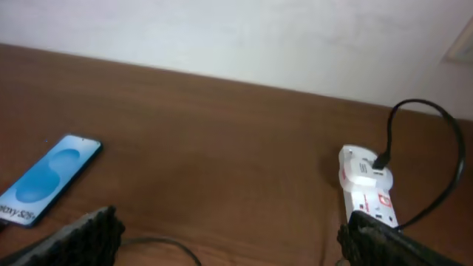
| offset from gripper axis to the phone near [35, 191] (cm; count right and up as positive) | [-29.0, -15.0] |
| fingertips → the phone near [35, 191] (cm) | 38.4 |
